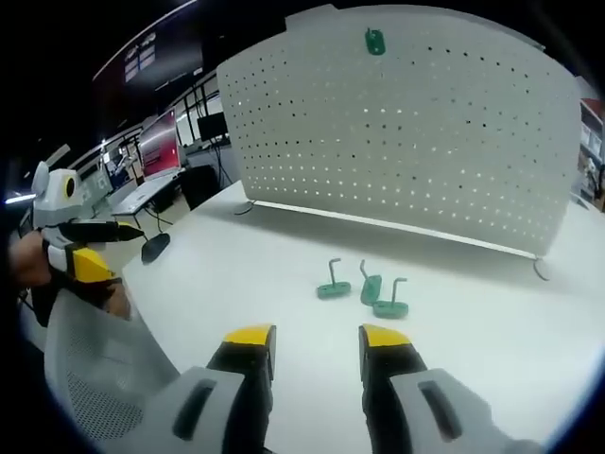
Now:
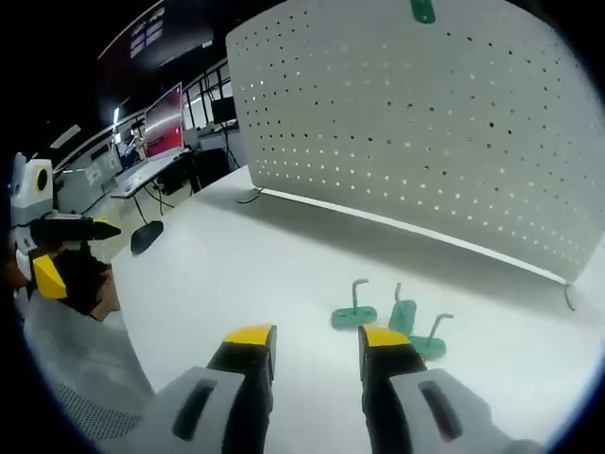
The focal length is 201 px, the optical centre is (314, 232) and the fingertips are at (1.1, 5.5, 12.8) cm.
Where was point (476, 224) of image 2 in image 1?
[446, 216]
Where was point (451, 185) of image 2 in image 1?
[420, 187]
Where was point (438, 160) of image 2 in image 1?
[407, 168]
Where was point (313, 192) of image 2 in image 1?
[299, 201]
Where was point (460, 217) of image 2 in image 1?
[431, 212]
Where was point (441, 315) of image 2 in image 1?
[397, 279]
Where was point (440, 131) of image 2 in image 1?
[407, 145]
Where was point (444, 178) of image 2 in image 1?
[414, 181]
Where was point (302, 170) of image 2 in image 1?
[287, 184]
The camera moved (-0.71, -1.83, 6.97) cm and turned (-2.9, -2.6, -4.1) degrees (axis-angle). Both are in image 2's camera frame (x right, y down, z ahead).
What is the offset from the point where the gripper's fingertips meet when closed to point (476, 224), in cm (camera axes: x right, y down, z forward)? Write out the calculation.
In image 1: (446, 216)
Lens distortion: too large to triangulate
Depth by eye ≈ 20.8 cm
Right of the camera ≈ 22.2 cm
Down from the camera ≈ -1.0 cm
Offset = (right, down, depth) - fingertips = (22.2, -1.0, 20.8) - (1.1, 5.5, 12.8) = (21.1, -6.5, 8.0) cm
If I closed now, would that point be between the fingertips? no
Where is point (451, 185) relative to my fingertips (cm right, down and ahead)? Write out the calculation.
In image 1: (420, 187)
Lens distortion: too large to triangulate
Depth by eye ≈ 20.6 cm
Right of the camera ≈ 17.3 cm
Down from the camera ≈ -5.9 cm
Offset = (right, down, depth) - fingertips = (17.3, -5.9, 20.6) - (1.1, 5.5, 12.8) = (16.2, -11.4, 7.8) cm
If I closed now, would that point be between the fingertips? no
